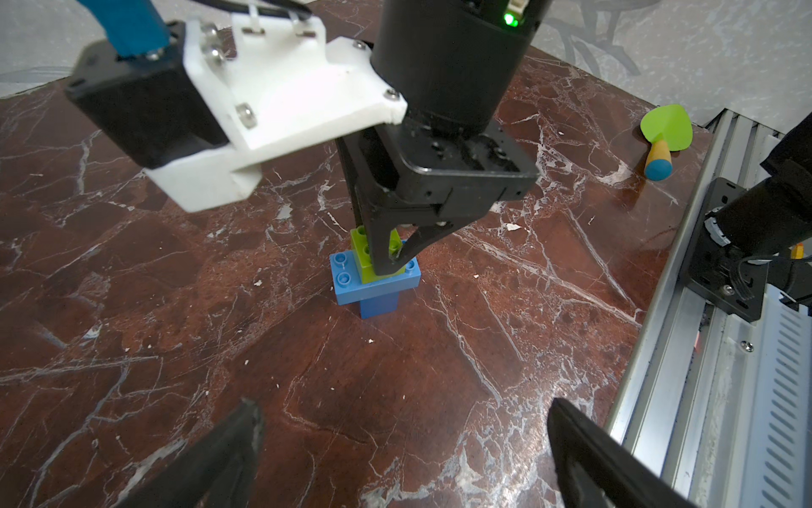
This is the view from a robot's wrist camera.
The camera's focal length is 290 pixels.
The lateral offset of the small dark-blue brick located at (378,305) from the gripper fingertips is 2 cm left.
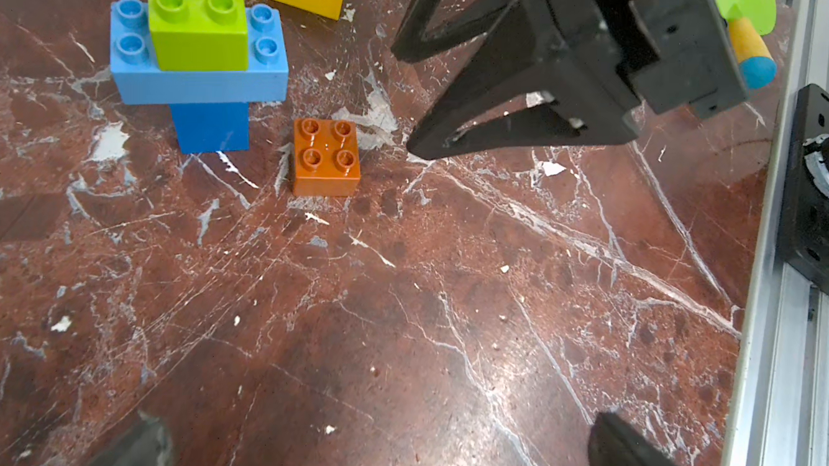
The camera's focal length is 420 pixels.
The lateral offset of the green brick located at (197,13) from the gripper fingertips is 6 cm left.
